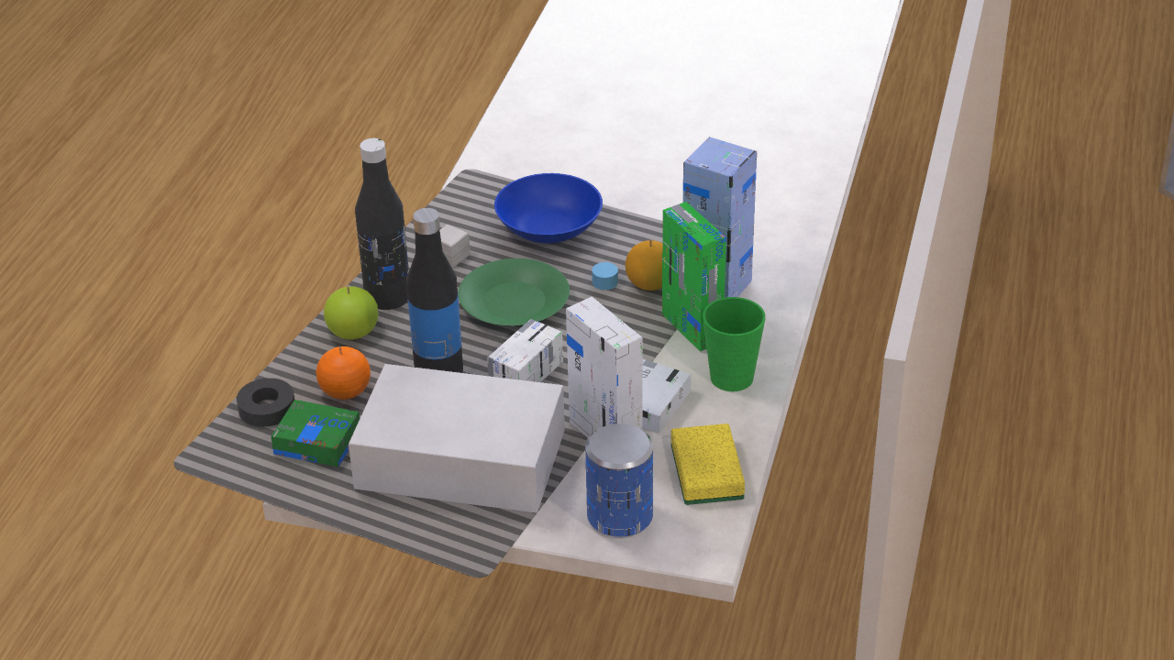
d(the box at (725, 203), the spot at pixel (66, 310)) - 5.1 ft
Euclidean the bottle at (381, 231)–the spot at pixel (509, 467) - 1.4 ft
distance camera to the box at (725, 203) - 7.9 ft
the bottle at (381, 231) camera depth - 8.1 ft
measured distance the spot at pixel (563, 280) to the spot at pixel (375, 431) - 1.3 ft
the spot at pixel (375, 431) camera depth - 7.3 ft
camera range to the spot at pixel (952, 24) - 14.0 ft
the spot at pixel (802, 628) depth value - 9.5 ft
